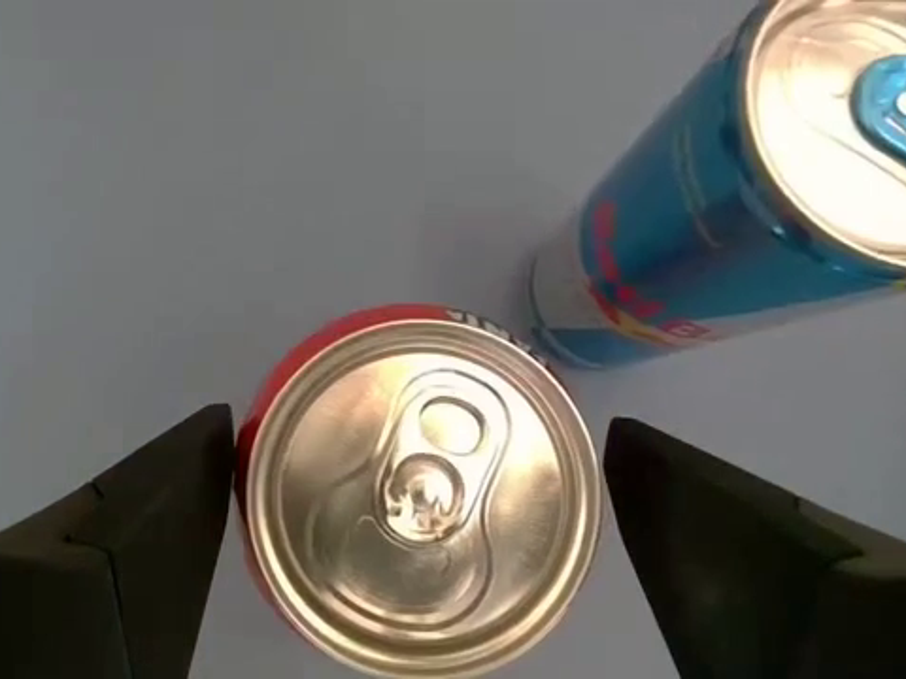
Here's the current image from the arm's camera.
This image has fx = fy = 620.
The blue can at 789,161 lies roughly 8 cm from the fingertips.
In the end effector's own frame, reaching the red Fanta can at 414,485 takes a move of 0 cm left, 0 cm down and 1 cm back.
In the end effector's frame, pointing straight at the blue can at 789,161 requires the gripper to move up.
